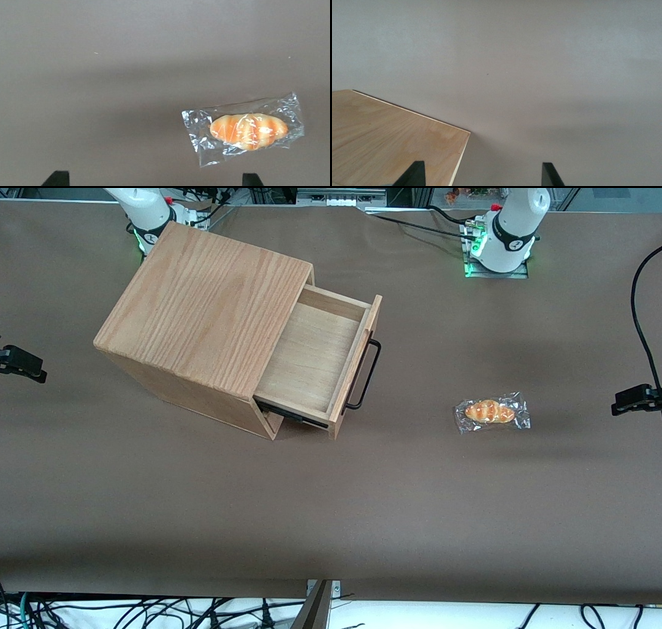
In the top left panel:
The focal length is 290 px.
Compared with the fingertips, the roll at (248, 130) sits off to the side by 13.6 cm to the right.
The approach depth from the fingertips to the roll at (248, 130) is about 30.8 cm.
